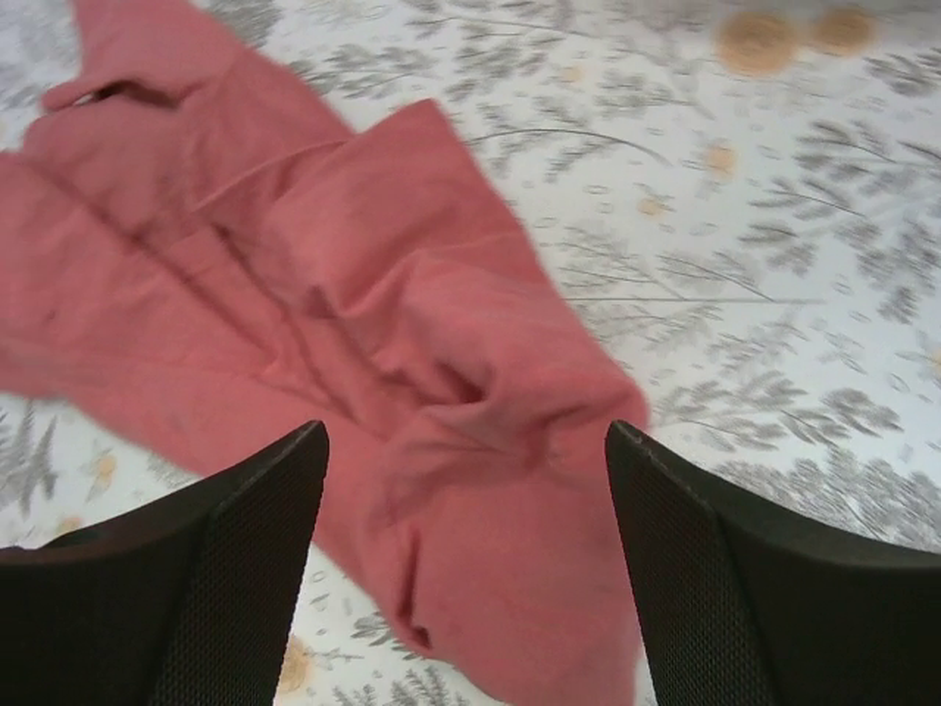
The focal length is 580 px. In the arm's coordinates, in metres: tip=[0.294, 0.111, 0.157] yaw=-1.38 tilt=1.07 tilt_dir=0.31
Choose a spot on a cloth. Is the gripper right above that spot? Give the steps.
Cloth: at (233, 268)
Spot straight below the gripper: (517, 446)
Error right in the image ≈ -0.165 m
Error up in the image ≈ 0.102 m
Image right, in the arm's axes = (cos(yaw), sin(yaw)) = (cos(-1.38), sin(-1.38)) = (0.190, -0.982)
Image up, in the arm's axes = (-sin(yaw), cos(yaw)) = (0.982, 0.190)
Move = error right * image right + error up * image up = -0.165 * (0.190, -0.982) + 0.102 * (0.982, 0.190) = (0.069, 0.181) m
Target = tip + move = (0.294, 0.111) + (0.069, 0.181) = (0.363, 0.292) m
Length of the move = sqrt(0.069^2 + 0.181^2) = 0.194 m
Lined up (within 0.02 m)? 0.194 >= 0.02, so no
